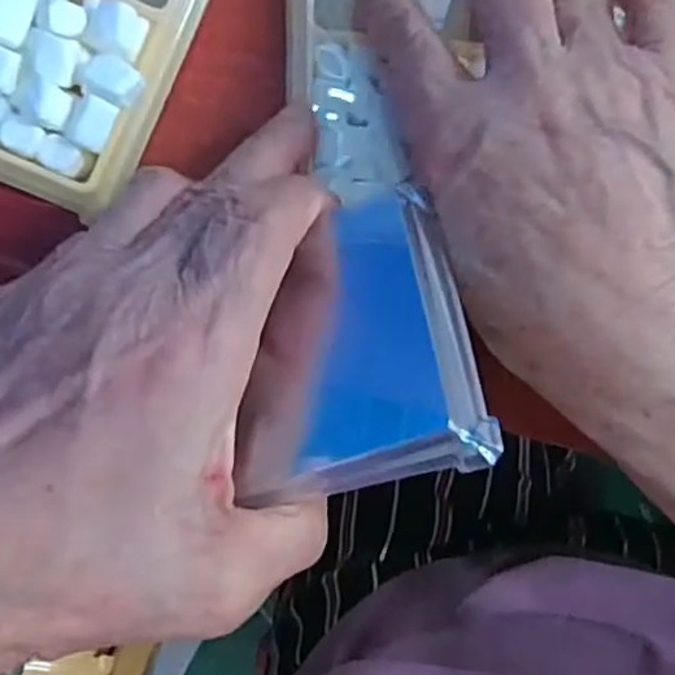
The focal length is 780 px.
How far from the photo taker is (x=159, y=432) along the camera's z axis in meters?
0.171

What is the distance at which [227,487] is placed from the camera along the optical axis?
186 millimetres

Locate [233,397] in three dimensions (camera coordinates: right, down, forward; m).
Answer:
(-0.024, 0.014, 0.185)

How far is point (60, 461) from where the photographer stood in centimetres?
16.5

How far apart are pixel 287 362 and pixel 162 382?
1.72 inches

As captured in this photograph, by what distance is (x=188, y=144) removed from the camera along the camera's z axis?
0.253 meters

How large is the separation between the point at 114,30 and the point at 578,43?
0.131m

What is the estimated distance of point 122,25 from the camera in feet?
0.768

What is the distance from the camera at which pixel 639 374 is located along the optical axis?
7.31 inches

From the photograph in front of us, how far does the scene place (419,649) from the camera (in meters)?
0.357

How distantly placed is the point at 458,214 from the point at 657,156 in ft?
0.167

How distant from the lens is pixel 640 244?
0.184 metres

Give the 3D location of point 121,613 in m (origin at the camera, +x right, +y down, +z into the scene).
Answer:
(-0.044, 0.057, 0.166)

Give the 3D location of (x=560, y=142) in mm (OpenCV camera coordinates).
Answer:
(55, -47, 187)

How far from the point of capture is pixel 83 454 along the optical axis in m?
0.166

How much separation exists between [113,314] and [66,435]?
0.091 feet

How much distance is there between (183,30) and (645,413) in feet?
0.583

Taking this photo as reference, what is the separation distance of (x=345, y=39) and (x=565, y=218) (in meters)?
0.101
